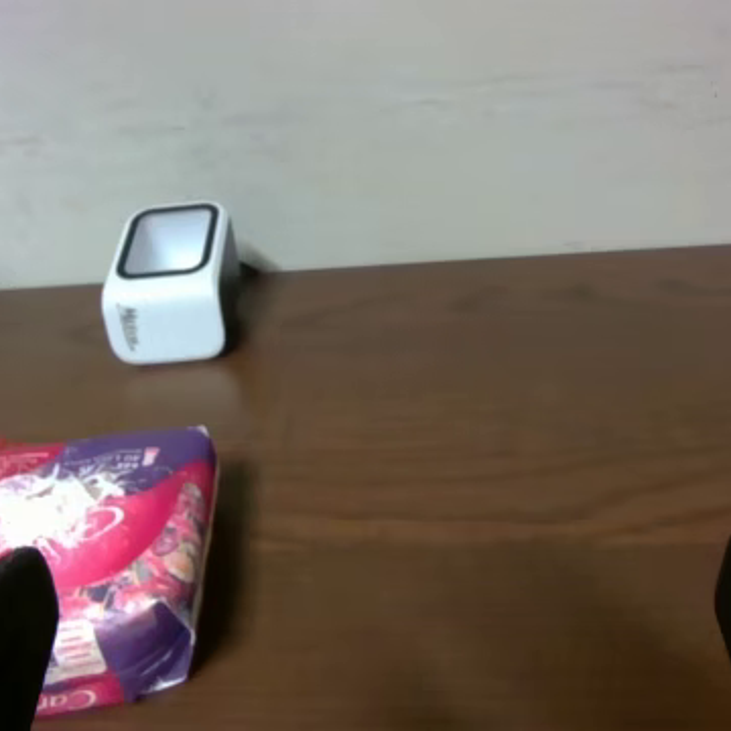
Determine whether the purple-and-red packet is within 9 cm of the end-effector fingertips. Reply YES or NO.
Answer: NO.
